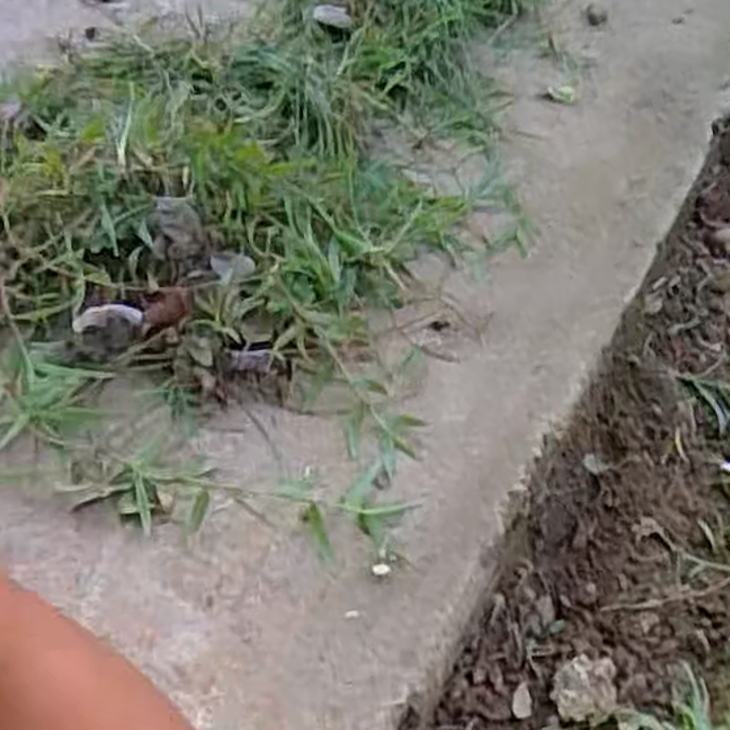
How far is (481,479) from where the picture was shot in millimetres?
650

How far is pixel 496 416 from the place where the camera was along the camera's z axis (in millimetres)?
687

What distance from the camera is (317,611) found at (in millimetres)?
583

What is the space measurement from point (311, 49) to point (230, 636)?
2.016ft

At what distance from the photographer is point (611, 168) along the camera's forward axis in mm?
890

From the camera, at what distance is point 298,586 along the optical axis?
0.594 meters

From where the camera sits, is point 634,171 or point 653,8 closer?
point 634,171

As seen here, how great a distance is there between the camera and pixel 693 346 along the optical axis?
2.707ft

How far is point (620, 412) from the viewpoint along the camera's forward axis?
76.6 cm

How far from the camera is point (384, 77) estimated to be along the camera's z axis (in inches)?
37.50

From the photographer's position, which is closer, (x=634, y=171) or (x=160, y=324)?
(x=160, y=324)

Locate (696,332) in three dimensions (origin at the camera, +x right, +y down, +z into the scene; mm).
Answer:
(306, -30, 839)

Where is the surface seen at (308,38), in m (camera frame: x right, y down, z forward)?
(-0.060, -0.349, 0.973)

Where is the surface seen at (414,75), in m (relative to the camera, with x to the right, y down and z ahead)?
(0.053, -0.307, 0.963)

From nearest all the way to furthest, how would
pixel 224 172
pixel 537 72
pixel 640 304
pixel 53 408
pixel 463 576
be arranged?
pixel 463 576 < pixel 53 408 < pixel 224 172 < pixel 640 304 < pixel 537 72

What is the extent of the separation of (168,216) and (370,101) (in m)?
0.292

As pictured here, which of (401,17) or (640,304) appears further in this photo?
(401,17)

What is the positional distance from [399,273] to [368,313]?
0.056 metres

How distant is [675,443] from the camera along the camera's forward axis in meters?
0.747

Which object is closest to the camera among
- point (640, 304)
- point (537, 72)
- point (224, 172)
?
point (224, 172)

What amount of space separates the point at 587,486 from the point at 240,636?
0.956 ft

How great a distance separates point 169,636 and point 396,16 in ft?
2.320

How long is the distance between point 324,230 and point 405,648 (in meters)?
0.335
